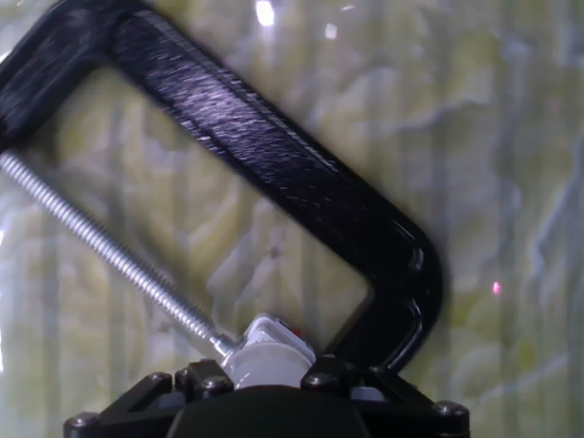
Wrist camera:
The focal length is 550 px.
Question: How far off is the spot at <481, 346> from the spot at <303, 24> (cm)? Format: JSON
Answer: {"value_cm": 22.4}

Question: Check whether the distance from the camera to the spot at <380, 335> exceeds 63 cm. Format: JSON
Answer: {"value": false}

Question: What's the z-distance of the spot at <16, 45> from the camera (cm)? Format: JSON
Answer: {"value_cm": 31.8}

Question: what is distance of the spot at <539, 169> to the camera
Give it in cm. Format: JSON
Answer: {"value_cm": 34.0}

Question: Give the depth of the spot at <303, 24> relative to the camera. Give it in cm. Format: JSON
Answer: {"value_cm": 33.5}

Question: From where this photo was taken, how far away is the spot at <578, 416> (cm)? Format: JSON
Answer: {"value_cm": 34.3}

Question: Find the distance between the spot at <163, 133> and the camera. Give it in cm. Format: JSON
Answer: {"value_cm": 33.4}

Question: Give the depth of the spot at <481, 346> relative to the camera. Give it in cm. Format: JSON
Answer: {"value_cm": 34.1}

